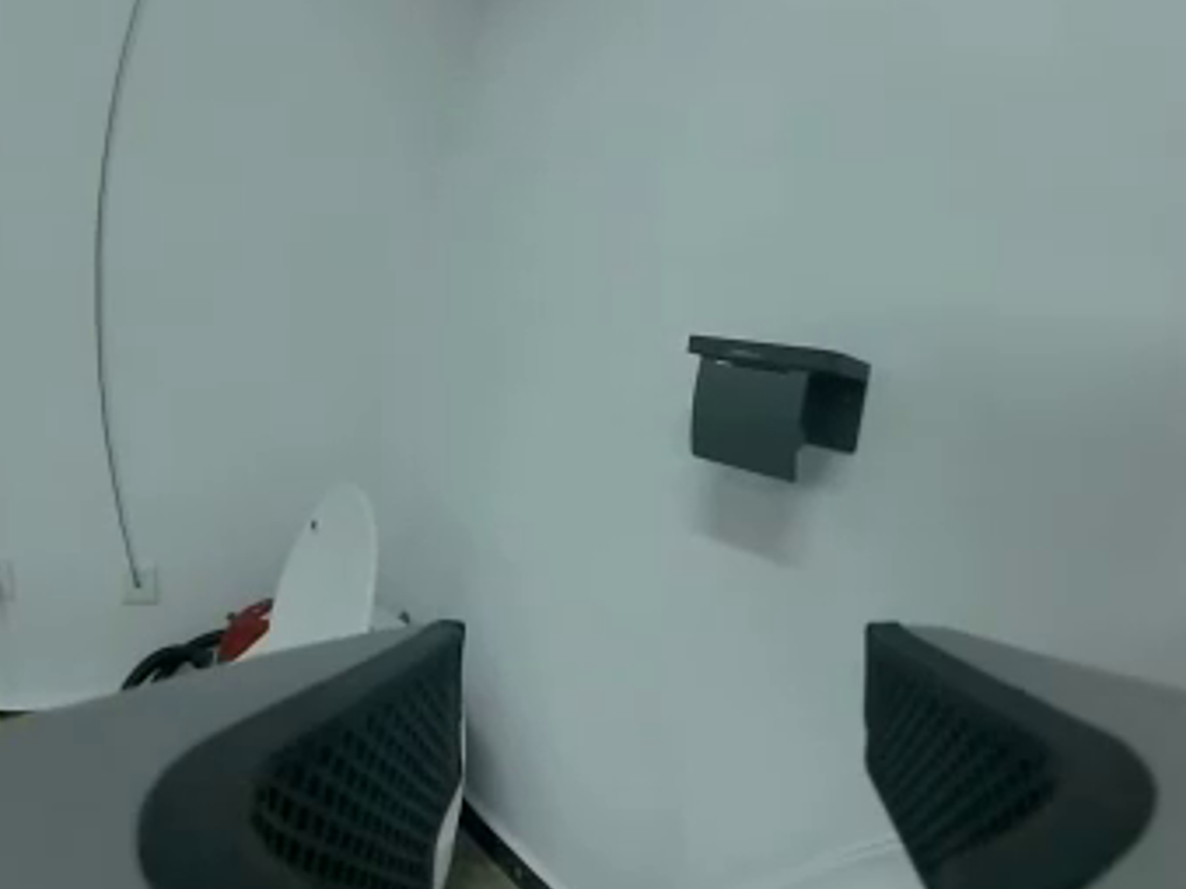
Prompt: Can u tell how long the dark holder near column 767, row 404 is
I need it in centimeters.
Response: roughly 18.1 cm

Prompt: If I'm looking through this camera, how far away is the dark holder near column 767, row 404 in centimeters?
Response: roughly 51.5 cm

Prompt: Give your best guess for how wide the dark holder near column 767, row 404 is. I need it in centimeters.
Response: roughly 12.9 cm

